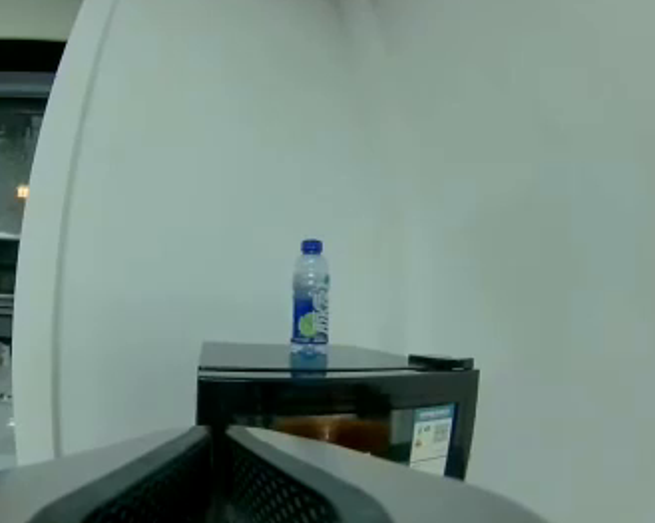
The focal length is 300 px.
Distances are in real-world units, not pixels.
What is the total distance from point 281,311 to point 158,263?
34.3cm

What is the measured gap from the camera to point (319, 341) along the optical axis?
1.707 feet

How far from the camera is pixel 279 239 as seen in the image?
0.815 meters

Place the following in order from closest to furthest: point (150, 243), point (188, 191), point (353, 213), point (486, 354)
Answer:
point (150, 243)
point (188, 191)
point (486, 354)
point (353, 213)

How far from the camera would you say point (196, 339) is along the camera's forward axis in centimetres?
64.0

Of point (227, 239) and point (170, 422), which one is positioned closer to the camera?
point (170, 422)

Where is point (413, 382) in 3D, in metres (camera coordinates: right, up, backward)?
(0.110, -0.145, -0.367)

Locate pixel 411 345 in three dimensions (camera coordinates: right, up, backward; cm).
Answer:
(25.3, -24.0, -90.2)

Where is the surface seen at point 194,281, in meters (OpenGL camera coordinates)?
(-0.311, -0.046, -0.660)

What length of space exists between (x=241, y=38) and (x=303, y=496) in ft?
3.856

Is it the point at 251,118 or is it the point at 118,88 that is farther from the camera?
the point at 251,118

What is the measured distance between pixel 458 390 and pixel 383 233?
26.21 inches

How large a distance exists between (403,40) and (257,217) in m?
0.869

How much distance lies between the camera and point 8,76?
583mm

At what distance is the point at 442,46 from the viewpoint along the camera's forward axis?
0.908 meters

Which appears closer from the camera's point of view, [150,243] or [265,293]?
[150,243]

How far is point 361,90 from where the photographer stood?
1.119 m

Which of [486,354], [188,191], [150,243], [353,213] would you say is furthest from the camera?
[353,213]

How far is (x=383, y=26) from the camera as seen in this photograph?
1079 millimetres

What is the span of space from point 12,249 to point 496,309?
54.44 inches

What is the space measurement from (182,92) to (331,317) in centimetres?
77.1

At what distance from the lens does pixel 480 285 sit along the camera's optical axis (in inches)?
31.53

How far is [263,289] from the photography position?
0.764 meters
